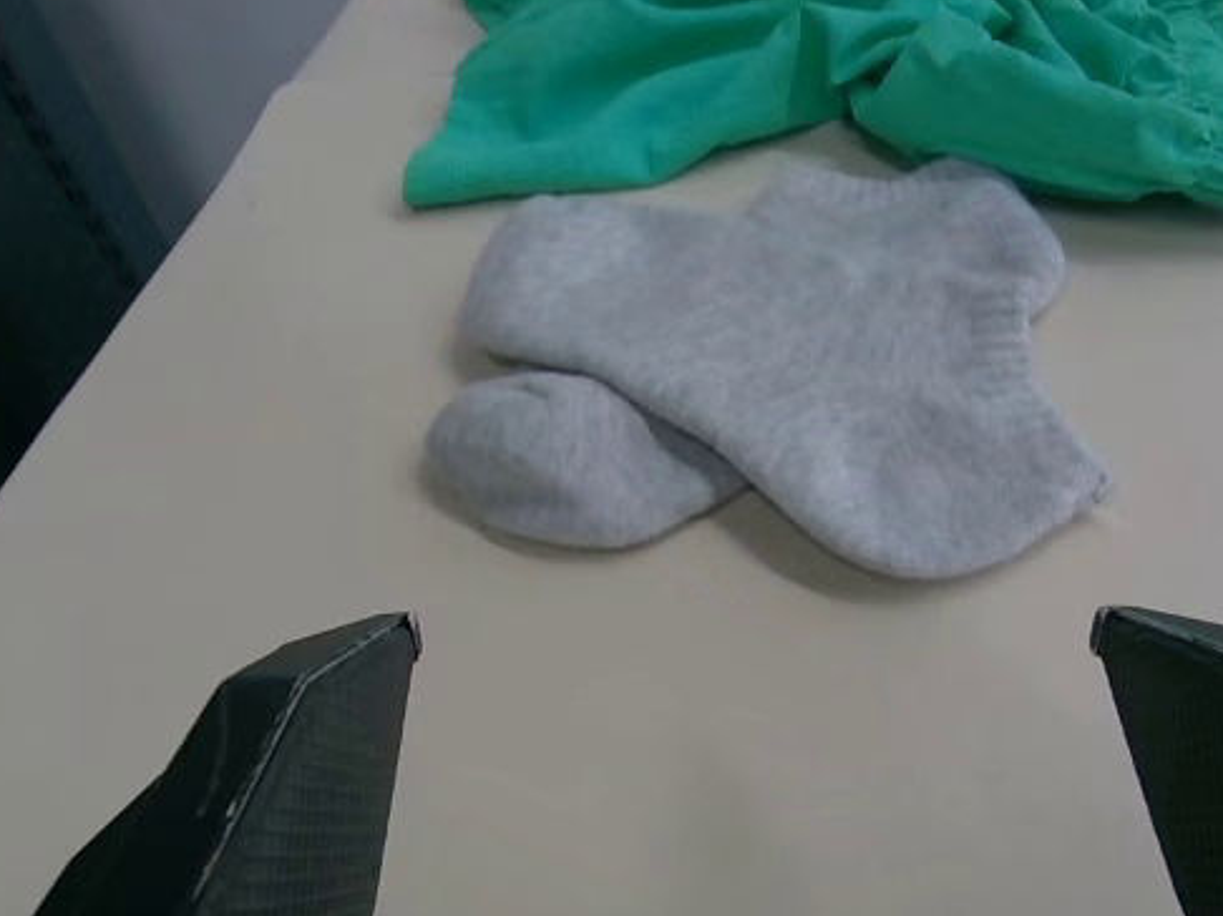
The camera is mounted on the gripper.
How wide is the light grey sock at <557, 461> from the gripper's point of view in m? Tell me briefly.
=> Close to 0.039 m.
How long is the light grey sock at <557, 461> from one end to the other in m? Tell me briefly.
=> I'd put the light grey sock at <557, 461> at 0.056 m.
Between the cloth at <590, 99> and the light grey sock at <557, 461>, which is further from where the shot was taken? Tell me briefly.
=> The cloth.
